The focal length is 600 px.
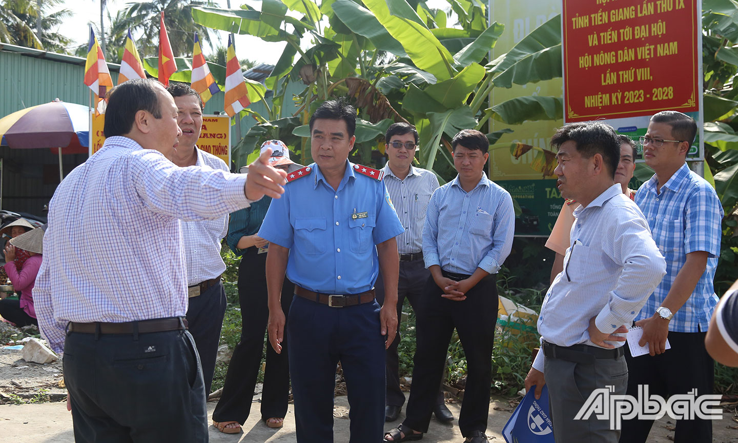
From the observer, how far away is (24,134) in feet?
35.2

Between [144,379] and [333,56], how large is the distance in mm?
7251

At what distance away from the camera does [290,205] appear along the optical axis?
323 cm

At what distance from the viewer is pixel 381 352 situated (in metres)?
3.13

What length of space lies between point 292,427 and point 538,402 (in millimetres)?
2113

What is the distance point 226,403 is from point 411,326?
262 cm

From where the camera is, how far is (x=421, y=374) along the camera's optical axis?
4105 millimetres

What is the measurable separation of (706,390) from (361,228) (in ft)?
6.15

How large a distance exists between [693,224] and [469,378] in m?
1.76

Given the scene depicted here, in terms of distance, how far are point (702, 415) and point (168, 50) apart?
715 cm

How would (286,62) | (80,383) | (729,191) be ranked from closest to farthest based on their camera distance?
(80,383)
(729,191)
(286,62)

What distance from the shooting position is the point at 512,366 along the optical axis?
17.2ft

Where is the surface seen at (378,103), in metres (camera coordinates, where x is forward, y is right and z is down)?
(7.67, 0.12, -1.50)

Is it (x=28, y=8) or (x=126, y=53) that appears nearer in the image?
(x=126, y=53)

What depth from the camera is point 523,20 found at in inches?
326

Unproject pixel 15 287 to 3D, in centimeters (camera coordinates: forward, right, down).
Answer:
(719, -423, 79)

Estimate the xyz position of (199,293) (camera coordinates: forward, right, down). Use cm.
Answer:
(337, -95, 40)

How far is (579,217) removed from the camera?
2600mm

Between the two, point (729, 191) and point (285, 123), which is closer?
point (729, 191)

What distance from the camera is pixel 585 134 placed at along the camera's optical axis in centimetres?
247

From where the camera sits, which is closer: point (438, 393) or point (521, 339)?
point (438, 393)

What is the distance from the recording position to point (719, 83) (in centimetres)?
726

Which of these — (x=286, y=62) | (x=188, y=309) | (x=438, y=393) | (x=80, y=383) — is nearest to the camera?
(x=80, y=383)
